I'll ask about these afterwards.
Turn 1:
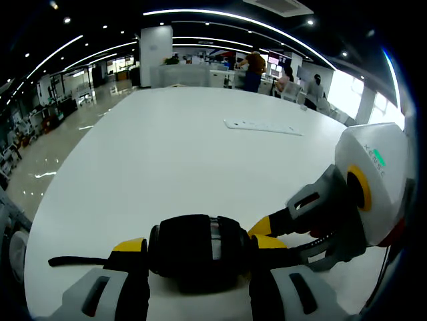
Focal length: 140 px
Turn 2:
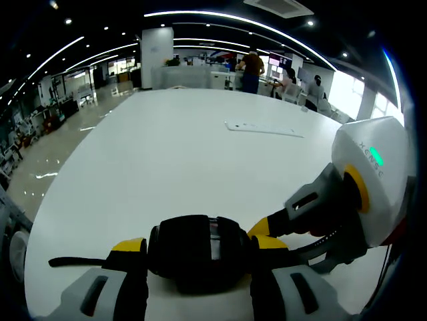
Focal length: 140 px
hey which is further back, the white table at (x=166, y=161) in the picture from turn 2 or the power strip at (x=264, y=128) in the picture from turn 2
power strip

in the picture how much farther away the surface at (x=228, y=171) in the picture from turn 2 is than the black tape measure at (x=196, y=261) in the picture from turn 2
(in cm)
18.0

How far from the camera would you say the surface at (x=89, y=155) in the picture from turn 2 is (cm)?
25.7

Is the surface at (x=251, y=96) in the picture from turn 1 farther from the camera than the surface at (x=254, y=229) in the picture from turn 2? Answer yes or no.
yes

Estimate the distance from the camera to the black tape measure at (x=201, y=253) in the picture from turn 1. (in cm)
7.4

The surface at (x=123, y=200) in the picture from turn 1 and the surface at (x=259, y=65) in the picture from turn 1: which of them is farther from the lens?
surface at (x=259, y=65) in the picture from turn 1

